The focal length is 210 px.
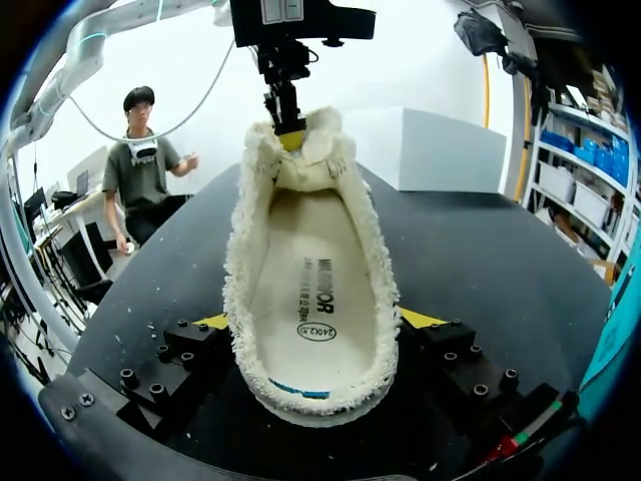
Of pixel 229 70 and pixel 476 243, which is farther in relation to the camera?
pixel 229 70

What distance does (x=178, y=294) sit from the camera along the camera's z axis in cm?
14.0

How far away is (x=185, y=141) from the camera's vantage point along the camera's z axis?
1219mm

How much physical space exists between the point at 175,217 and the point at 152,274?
148mm

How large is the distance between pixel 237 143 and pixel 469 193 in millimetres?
1408

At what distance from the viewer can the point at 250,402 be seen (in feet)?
0.25

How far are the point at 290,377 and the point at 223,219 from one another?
0.23 metres

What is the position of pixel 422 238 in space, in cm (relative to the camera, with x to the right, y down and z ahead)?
(10.5, 0.2, 20.5)

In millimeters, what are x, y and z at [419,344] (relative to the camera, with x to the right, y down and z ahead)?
(41, 45, 74)

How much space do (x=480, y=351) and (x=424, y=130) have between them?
0.33 meters

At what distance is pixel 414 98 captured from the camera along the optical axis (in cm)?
118.6

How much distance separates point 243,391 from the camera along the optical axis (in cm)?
8.2

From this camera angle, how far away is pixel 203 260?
180mm

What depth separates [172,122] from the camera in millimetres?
1121

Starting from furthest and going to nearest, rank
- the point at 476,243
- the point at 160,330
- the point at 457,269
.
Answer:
the point at 476,243
the point at 457,269
the point at 160,330

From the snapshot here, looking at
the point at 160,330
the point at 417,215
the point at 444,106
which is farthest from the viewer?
the point at 444,106

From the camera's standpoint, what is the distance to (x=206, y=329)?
0.07m

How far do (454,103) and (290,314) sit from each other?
1859 millimetres

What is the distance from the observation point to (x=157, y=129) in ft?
3.67

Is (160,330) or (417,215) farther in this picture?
(417,215)

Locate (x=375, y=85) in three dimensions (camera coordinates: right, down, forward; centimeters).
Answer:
(36.4, -103.8, 114.6)

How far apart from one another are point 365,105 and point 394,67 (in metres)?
0.39

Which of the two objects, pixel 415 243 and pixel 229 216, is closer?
pixel 415 243
